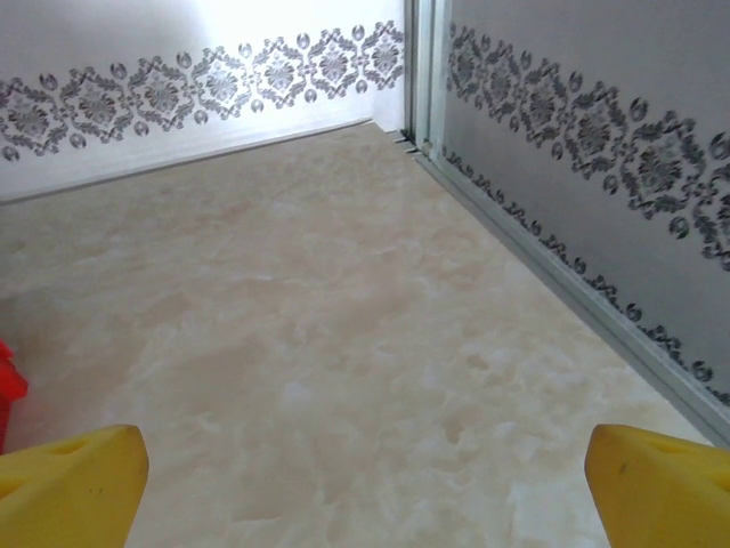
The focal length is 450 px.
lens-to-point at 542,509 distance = 0.207 m
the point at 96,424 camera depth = 0.252 m
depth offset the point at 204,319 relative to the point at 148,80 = -0.119 m
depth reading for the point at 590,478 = 0.094 m
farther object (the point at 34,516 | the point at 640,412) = the point at 640,412
